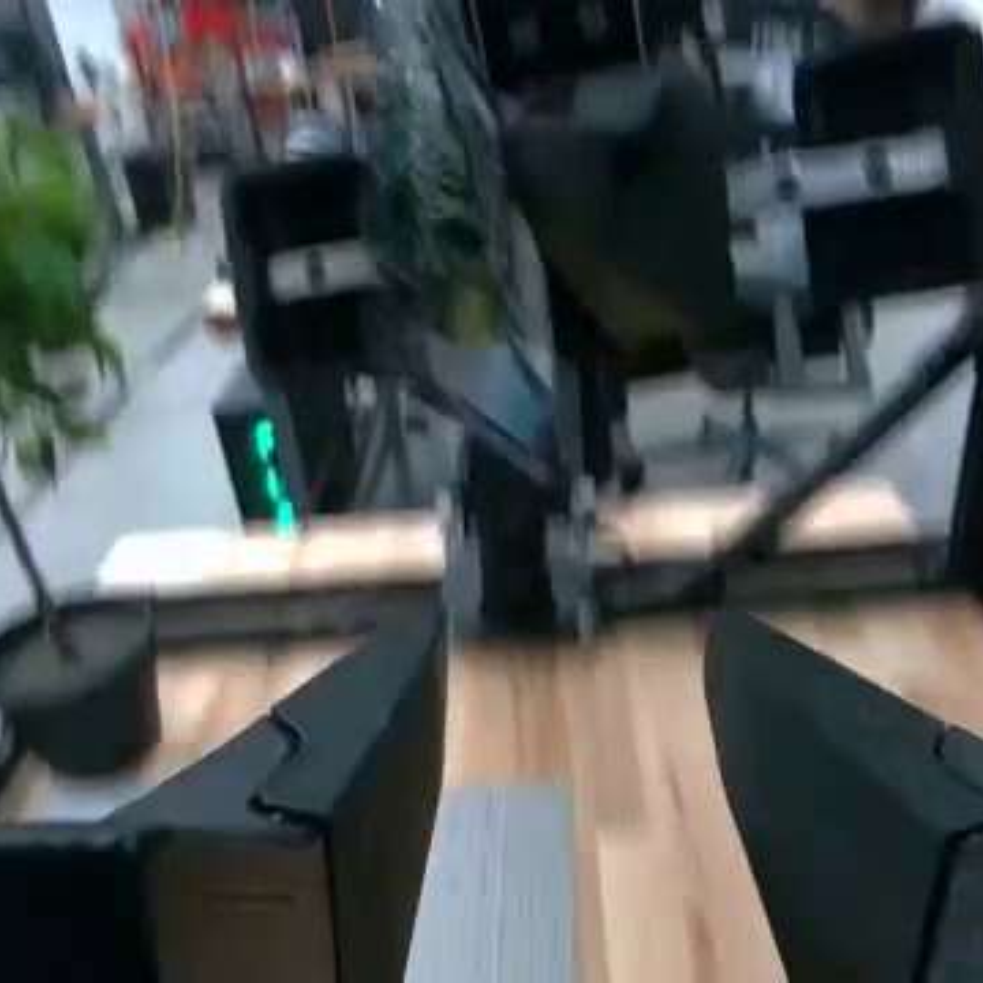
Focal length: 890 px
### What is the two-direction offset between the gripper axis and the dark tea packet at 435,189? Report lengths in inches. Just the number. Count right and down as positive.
(-1.2, -2.1)

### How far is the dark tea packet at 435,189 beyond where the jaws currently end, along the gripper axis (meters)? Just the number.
0.130

